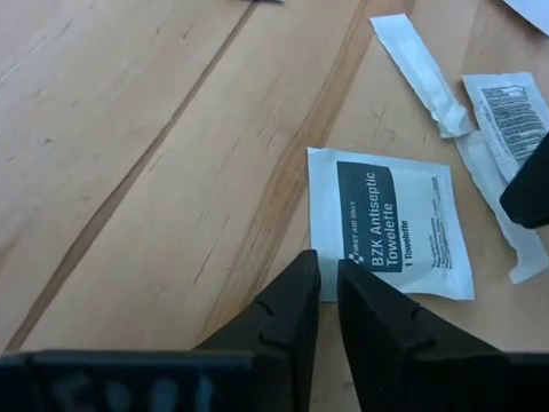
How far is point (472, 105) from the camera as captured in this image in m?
0.129

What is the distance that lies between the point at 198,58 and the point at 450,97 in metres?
0.084

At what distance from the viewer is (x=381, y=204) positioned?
0.349 ft

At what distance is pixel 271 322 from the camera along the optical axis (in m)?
0.068

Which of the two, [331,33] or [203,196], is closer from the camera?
[203,196]

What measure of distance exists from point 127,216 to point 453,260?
9.1 centimetres

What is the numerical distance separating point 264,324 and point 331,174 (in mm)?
51

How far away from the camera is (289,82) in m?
0.107

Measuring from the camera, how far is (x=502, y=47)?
0.469 ft

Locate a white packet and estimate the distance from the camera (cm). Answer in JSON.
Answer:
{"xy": [394, 223], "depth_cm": 10.6}

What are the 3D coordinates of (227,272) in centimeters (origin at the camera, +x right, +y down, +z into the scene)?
(-1.1, 1.5, 8.6)

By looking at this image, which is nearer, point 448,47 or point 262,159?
point 262,159

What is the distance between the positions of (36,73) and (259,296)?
7.5cm

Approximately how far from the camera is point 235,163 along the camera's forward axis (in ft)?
0.312

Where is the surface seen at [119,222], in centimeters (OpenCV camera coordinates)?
(-3.5, 0.4, 8.6)

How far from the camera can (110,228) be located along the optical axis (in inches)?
3.22

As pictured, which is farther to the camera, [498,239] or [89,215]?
[498,239]

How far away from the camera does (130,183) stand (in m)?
0.091
